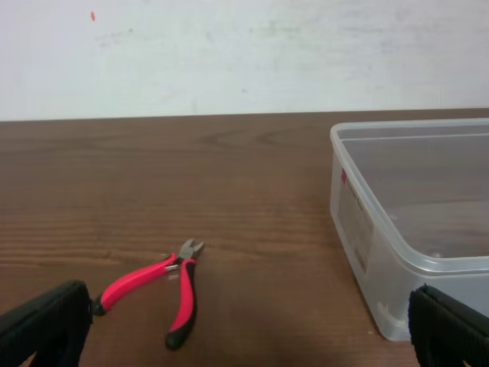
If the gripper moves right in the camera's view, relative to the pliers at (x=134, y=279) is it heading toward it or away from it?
away from it

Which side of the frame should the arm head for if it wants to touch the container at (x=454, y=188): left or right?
right

